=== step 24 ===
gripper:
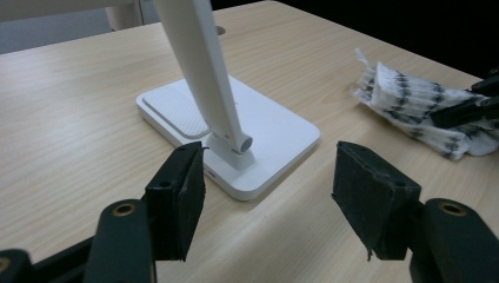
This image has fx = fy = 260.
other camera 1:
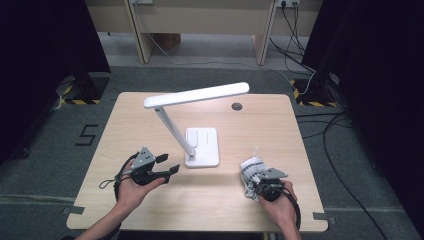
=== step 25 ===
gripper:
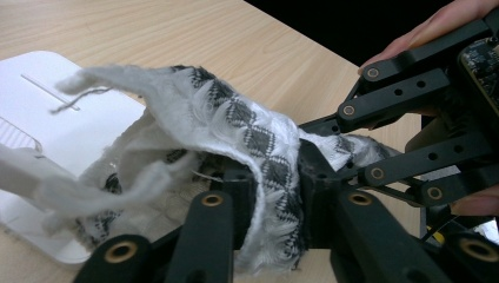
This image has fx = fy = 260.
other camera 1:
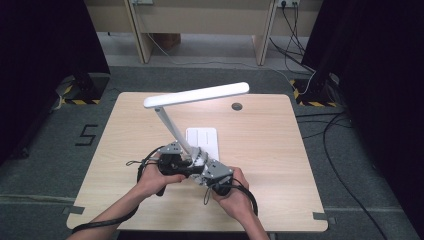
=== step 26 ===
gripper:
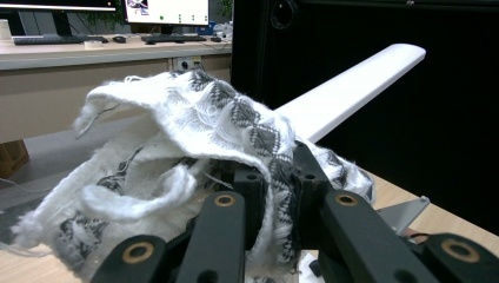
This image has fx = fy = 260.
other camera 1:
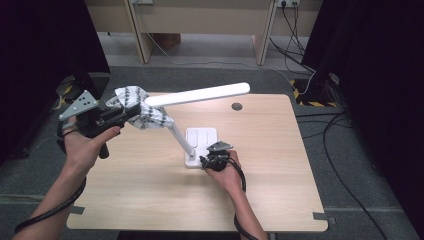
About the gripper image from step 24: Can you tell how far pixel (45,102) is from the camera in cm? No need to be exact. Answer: 28 cm.
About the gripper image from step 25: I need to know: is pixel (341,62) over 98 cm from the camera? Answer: No.
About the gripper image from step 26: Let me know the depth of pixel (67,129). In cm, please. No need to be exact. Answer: 143 cm.
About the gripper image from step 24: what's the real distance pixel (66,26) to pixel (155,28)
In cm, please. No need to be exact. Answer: 213 cm.
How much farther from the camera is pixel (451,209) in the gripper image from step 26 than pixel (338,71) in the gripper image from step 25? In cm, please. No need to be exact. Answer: 72 cm.
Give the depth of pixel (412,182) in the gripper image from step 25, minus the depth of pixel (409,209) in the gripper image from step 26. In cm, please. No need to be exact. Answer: -20 cm.
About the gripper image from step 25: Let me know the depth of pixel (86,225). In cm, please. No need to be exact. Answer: 9 cm.
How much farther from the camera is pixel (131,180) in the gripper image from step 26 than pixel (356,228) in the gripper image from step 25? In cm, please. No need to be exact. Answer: 4 cm.
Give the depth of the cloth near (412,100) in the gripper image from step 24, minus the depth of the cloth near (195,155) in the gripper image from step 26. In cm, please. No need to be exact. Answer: 20 cm.
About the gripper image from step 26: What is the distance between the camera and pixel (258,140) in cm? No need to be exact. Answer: 9 cm.
